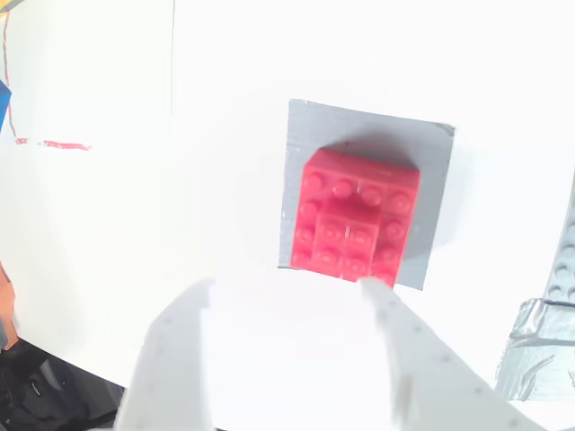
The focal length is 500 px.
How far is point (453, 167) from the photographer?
0.467 ft

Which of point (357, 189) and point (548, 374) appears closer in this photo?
point (357, 189)

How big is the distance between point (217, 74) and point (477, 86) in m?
0.080

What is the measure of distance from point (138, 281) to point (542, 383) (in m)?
0.169

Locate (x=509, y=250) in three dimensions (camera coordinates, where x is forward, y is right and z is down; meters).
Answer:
(0.146, 0.063, 0.017)

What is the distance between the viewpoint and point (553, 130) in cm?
13.0

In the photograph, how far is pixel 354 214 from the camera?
12.7 cm

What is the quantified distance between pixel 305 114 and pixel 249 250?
2.06 inches

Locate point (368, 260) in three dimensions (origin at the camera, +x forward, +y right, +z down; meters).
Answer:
(0.130, 0.014, 0.017)

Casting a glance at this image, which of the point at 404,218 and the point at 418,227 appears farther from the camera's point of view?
the point at 418,227

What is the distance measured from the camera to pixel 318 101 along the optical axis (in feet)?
0.477

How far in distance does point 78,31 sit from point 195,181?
0.076m

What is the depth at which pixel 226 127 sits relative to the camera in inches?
6.11

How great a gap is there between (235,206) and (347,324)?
5.7 cm

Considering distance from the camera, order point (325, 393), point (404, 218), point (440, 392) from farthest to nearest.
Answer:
point (325, 393) > point (404, 218) > point (440, 392)

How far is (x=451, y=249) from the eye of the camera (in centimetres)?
15.1

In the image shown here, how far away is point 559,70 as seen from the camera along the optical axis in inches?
4.85

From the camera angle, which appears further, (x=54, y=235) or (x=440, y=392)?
(x=54, y=235)

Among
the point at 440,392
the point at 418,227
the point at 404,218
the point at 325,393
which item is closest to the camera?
the point at 440,392

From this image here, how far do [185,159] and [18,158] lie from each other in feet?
0.307

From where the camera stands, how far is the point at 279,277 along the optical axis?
0.558 ft

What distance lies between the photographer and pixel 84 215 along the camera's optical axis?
0.184 m

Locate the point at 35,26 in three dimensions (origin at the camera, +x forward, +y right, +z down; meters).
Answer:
(0.156, -0.115, -0.070)
